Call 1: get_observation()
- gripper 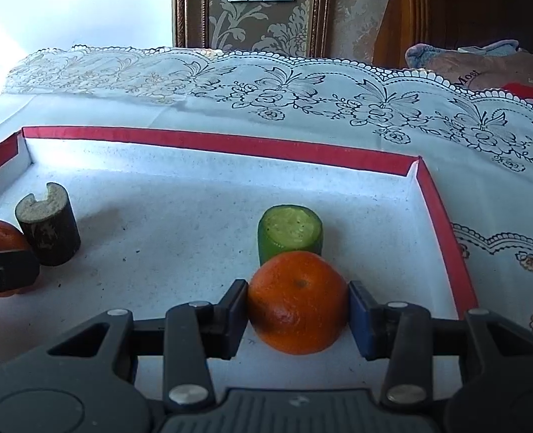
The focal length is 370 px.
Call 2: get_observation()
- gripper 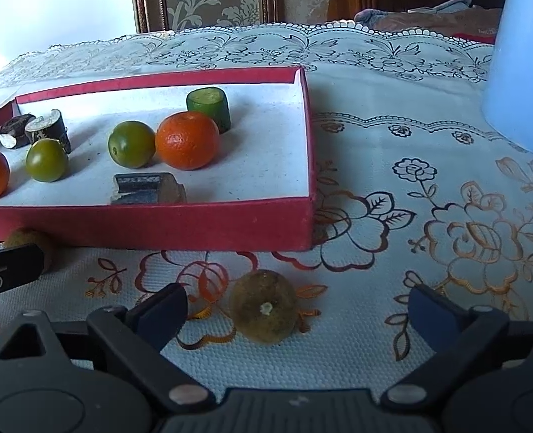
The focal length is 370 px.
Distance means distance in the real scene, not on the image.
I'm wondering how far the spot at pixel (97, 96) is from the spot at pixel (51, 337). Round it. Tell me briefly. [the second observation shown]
About 31 cm apart.

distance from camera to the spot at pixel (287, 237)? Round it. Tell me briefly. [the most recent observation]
18 cm, roughly.

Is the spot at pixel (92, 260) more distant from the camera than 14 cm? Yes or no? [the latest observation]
Yes

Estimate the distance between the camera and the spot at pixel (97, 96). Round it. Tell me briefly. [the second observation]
Approximately 32 cm.

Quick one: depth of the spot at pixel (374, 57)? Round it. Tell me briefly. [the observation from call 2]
About 43 cm from the camera.

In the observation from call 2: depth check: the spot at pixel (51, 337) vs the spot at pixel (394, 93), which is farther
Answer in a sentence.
That would be the spot at pixel (394, 93).

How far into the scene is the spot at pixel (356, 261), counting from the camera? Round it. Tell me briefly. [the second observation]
18 cm.

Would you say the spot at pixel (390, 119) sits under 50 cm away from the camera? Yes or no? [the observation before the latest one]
Yes

